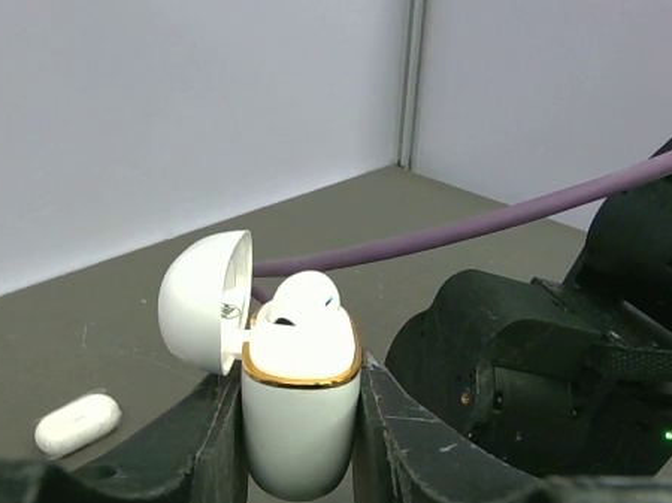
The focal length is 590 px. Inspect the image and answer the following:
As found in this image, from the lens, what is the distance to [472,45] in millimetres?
942

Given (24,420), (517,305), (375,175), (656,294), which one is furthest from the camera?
(375,175)

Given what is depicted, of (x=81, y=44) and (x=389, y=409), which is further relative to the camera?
(x=81, y=44)

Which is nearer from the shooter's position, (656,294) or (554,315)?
(554,315)

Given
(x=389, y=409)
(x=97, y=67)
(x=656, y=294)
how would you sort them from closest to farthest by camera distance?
(x=389, y=409)
(x=656, y=294)
(x=97, y=67)

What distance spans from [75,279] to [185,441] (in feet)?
2.161

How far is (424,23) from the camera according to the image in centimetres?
99.1

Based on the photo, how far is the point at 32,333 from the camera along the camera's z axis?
1.895ft

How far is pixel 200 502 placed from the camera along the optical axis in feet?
0.220

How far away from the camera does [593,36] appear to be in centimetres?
81.2

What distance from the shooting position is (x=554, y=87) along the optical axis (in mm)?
867

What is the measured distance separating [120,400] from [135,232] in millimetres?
331

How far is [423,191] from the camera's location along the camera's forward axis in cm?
95.0

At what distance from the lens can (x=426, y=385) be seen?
0.662ft

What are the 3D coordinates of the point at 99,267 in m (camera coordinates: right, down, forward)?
(-0.294, 0.020, 0.705)

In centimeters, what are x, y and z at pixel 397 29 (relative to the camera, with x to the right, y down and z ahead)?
(10.0, -36.4, 98.7)

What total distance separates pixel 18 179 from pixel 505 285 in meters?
0.617

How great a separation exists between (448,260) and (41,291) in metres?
0.492

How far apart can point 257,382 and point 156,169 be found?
0.707 meters

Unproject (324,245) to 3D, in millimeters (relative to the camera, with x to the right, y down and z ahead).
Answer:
(-16, -7, 773)

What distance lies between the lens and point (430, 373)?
200mm

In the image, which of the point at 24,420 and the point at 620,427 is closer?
the point at 620,427

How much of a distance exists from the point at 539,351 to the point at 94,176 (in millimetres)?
648
